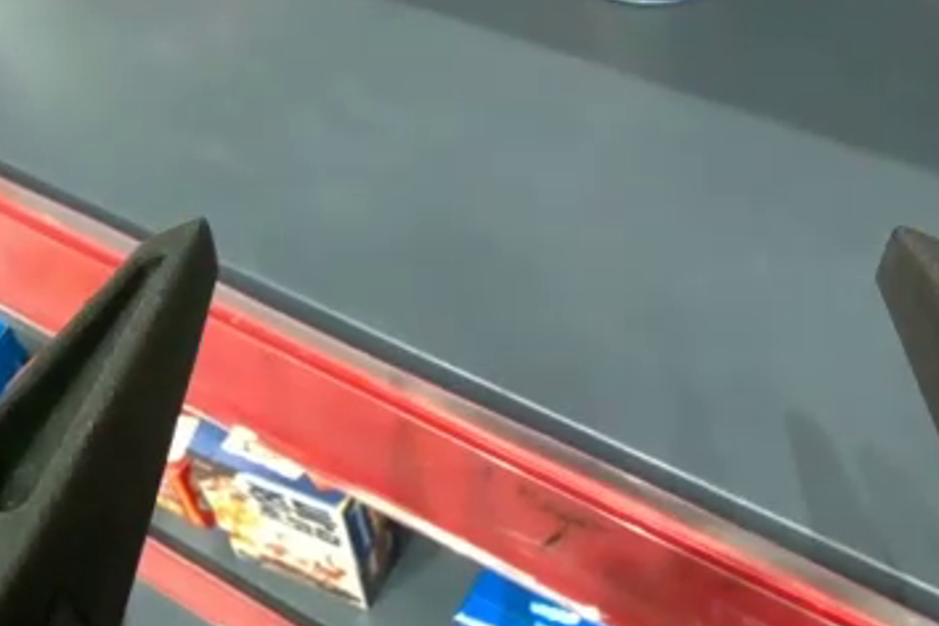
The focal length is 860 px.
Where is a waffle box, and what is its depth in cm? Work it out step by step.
Location: (298, 529)
Endpoints: (191, 458), (381, 580)
Size in the image = √((381 - 191)² + (580 - 458)²) = 226 px
Actual size ≈ 14.7 cm
Depth = focal length × actual size / size in the image = 860 × 14.7 / 226 = 55.9 cm
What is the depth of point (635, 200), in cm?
30.7
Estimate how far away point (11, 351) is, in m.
0.648
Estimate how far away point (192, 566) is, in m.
0.609
